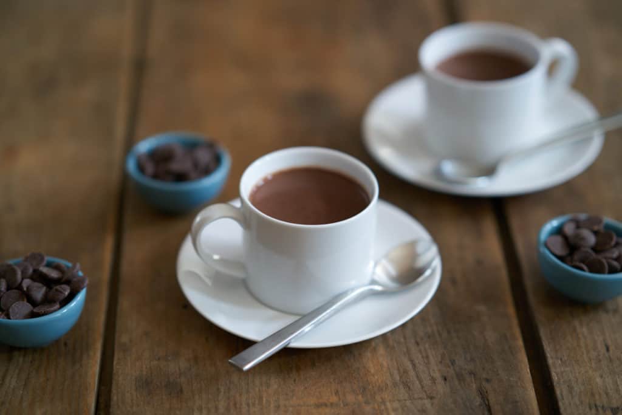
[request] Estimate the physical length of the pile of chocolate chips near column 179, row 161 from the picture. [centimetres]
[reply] 4.2 cm
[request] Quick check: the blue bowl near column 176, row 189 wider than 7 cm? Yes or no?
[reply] no
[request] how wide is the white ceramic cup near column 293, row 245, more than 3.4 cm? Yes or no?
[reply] yes
